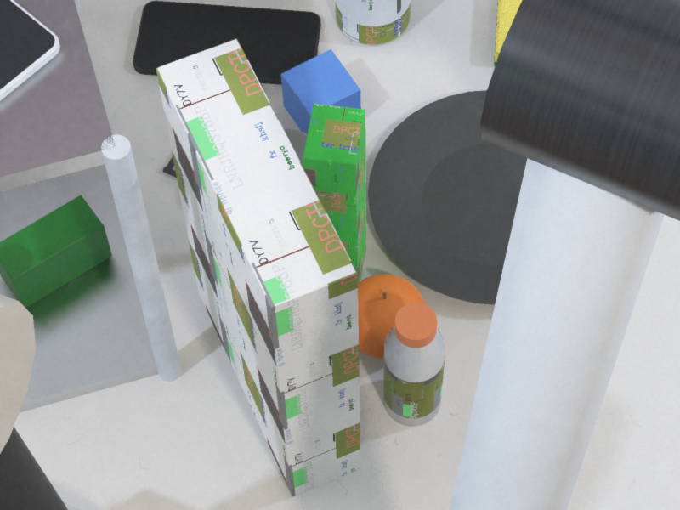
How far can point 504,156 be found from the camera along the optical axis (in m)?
1.44

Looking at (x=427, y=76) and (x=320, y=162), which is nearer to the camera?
(x=320, y=162)

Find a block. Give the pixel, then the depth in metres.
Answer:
[318, 87], 1.423 metres

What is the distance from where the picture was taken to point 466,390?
134.0 centimetres

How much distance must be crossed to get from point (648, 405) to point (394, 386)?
20.8 centimetres

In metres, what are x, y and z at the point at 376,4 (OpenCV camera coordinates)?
(0.031, -0.211, 1.447)

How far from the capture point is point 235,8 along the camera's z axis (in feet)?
4.97

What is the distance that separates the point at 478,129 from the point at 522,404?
705 mm

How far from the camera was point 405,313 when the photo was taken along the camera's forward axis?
1222 mm

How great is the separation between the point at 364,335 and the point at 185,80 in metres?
0.29

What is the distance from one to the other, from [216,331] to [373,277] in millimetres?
137

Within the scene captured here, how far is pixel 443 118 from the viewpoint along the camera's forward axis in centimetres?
144.7

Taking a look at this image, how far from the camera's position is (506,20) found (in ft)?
4.86

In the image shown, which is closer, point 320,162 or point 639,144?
point 639,144

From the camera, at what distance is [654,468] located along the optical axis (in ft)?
4.28

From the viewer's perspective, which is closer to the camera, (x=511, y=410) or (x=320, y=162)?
(x=511, y=410)

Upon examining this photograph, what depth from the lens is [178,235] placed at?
1412mm

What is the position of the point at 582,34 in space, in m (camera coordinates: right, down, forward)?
(0.086, -0.078, 0.606)
